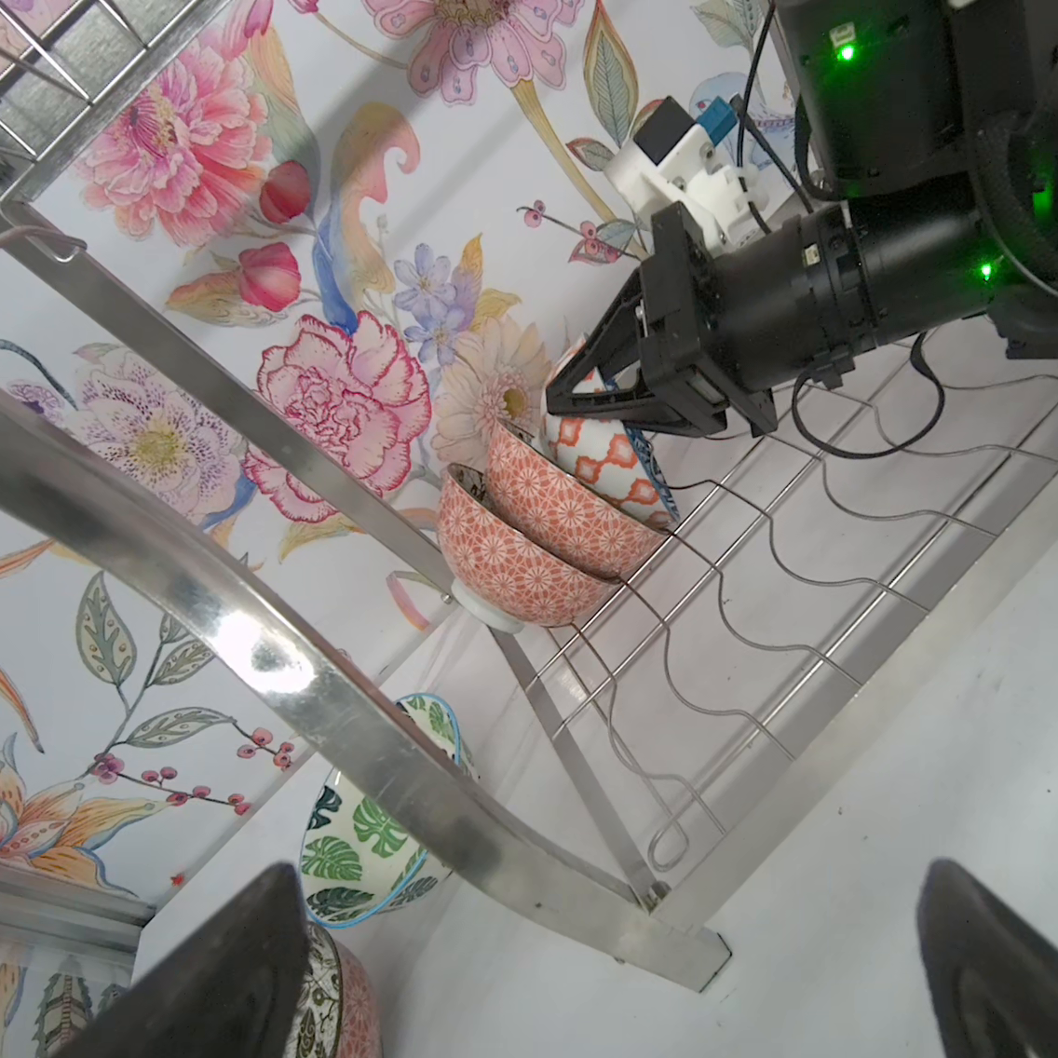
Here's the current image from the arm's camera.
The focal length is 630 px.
Let me know the length of the bowl at (544, 502). In millimetres, please. The actual length of the bowl at (544, 502) is close to 95 millimeters.
Before the grasp: does the bowl at (544, 502) fit within a 60 millimeters grip aperture? Yes
Could you estimate how far the bowl at (544, 502) is from the camera, in millimetres? Seen from the camera, the bowl at (544, 502) lies at a depth of 314 millimeters.
